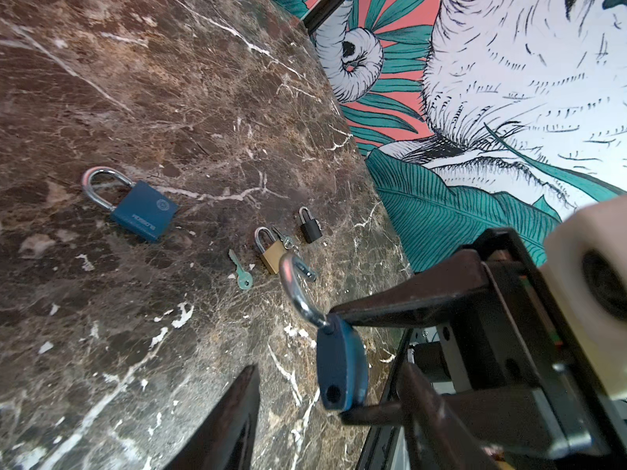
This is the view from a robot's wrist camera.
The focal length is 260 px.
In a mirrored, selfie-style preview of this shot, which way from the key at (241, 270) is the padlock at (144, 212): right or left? right
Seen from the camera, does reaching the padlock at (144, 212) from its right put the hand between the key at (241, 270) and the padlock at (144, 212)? yes
